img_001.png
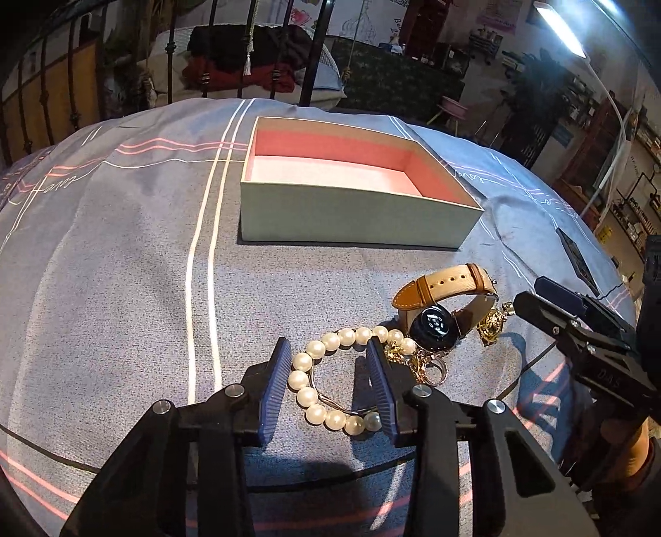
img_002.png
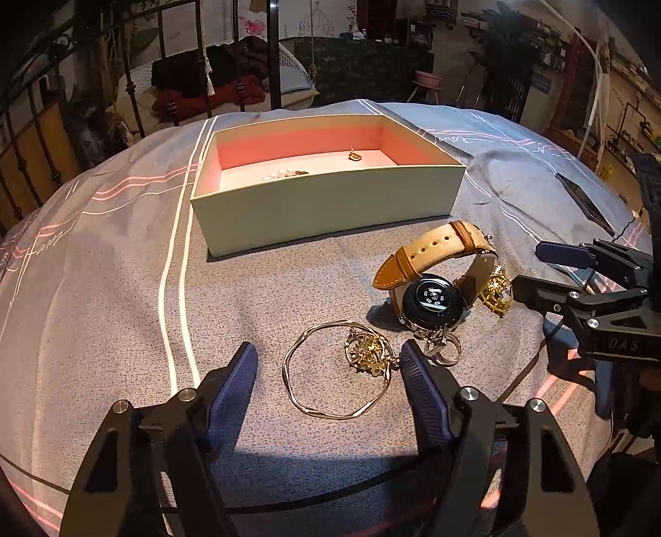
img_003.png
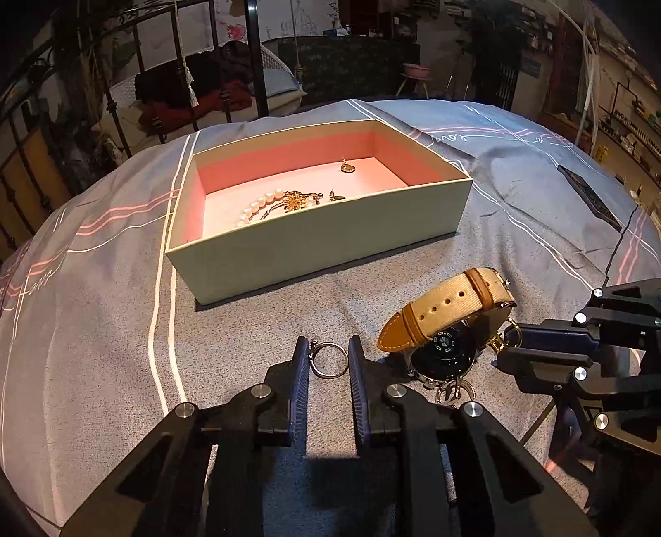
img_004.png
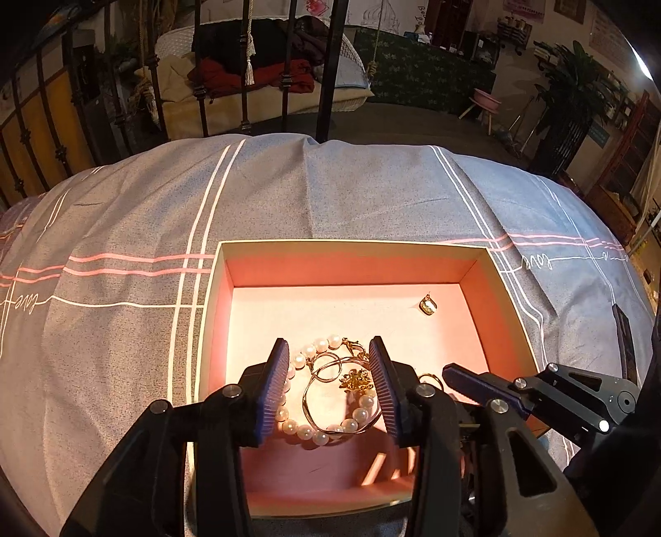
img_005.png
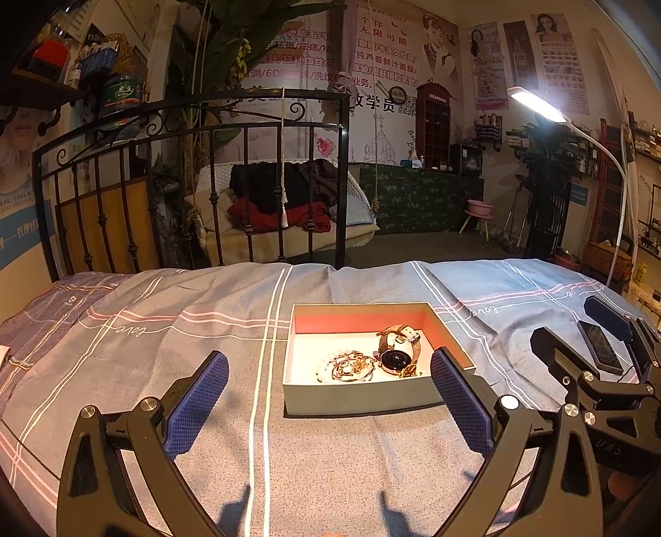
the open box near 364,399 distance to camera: 22 cm
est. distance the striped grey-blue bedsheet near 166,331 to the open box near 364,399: 29 cm
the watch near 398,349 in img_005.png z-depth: 30 cm
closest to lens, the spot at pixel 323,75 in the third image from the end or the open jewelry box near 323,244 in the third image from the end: the open jewelry box near 323,244 in the third image from the end
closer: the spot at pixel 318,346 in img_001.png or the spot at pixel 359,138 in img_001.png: the spot at pixel 318,346 in img_001.png
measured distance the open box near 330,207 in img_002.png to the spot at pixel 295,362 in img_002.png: 10 cm
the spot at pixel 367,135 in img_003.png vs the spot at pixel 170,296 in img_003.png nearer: the spot at pixel 170,296 in img_003.png
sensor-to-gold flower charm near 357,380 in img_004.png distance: 15 cm
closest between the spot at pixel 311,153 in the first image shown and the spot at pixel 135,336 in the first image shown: the spot at pixel 135,336 in the first image shown
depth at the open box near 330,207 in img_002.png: 16 cm
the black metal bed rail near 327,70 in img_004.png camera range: 51 cm
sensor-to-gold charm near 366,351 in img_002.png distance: 12 cm
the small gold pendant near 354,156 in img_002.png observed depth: 26 cm
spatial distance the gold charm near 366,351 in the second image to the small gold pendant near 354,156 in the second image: 23 cm
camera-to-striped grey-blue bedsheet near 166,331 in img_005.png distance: 32 cm
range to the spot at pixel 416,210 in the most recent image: 255 cm
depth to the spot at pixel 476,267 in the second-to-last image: 18 cm
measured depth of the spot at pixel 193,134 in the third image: 32 cm
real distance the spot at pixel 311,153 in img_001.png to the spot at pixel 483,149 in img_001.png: 54 cm
